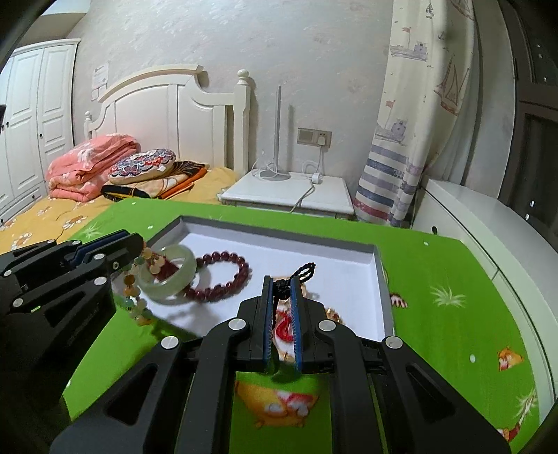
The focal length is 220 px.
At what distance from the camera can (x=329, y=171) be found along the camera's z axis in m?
1.112

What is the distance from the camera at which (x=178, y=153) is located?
116.0 cm

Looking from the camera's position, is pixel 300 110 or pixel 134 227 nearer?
pixel 134 227

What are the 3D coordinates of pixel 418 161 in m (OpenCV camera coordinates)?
(0.385, -0.193, 0.492)

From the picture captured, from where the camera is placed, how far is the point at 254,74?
903 millimetres

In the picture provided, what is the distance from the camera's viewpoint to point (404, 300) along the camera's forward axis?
0.716 ft

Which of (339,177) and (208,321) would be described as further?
(339,177)

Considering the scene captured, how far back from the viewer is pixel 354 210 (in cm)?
79.0

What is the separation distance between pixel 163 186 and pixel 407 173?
94.0 cm

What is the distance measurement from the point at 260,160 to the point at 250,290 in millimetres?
1025

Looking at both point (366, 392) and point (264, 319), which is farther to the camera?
point (264, 319)

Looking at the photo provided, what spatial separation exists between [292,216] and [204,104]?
39.28 inches

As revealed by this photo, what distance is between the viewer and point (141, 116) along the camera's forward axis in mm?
1053

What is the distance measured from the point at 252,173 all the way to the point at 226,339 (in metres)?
1.082

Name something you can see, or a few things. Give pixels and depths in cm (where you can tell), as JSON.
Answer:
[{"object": "jade bangle", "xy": [167, 272]}, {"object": "black-corded green pendant", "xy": [302, 271]}, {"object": "green cloth", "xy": [436, 314], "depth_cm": 19.5}]

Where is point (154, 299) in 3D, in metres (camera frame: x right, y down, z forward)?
(-0.142, 0.077, 0.203)

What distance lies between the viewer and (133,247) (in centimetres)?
13.5

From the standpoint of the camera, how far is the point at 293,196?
83.5cm
